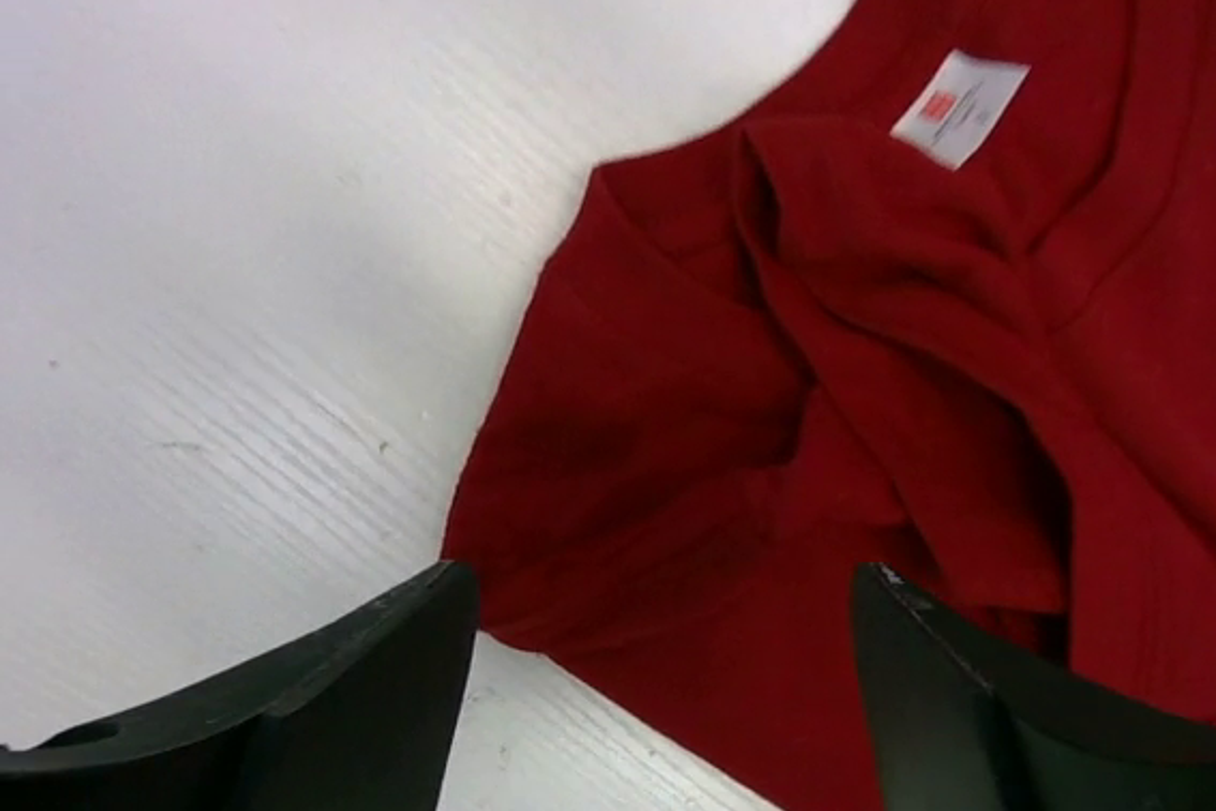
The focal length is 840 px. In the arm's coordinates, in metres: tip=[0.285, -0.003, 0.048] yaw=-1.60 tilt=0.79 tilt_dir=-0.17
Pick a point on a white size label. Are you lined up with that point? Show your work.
White size label: pixel (955, 112)
Spot straight below the gripper: (636, 529)
Offset right in the image ≈ 0.074 m
Offset up in the image ≈ 0.095 m
Image right, in the arm's axes = (cos(yaw), sin(yaw)) = (cos(-1.60), sin(-1.60)) = (-0.029, -1.000)
Image up, in the arm's axes = (-sin(yaw), cos(yaw)) = (1.000, -0.029)
Move = offset right × image right + offset up × image up = 0.074 × (-0.029, -1.000) + 0.095 × (1.000, -0.029) = (0.093, -0.077) m
New position = tip + move = (0.285, -0.003) + (0.093, -0.077) = (0.378, -0.080) m
Length of the move = √(0.093² + (-0.077)²) = 0.121 m
Lined up (within 0.02 m)? 0.121 ≥ 0.02, so no
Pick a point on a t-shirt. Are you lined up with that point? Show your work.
T-shirt: pixel (1051, 374)
Spot straight below the gripper: (636, 529)
Offset right in the image ≈ 0.095 m
Offset up in the image ≈ 0.035 m
Image right, in the arm's axes = (cos(yaw), sin(yaw)) = (cos(-1.60), sin(-1.60)) = (-0.029, -1.000)
Image up, in the arm's axes = (-sin(yaw), cos(yaw)) = (1.000, -0.029)
Move = offset right × image right + offset up × image up = 0.095 × (-0.029, -1.000) + 0.035 × (1.000, -0.029) = (0.032, -0.096) m
New position = tip + move = (0.285, -0.003) + (0.032, -0.096) = (0.317, -0.099) m
Length of the move = √(0.032² + (-0.096)²) = 0.101 m
Lined up (within 0.02 m)? 0.101 ≥ 0.02, so no
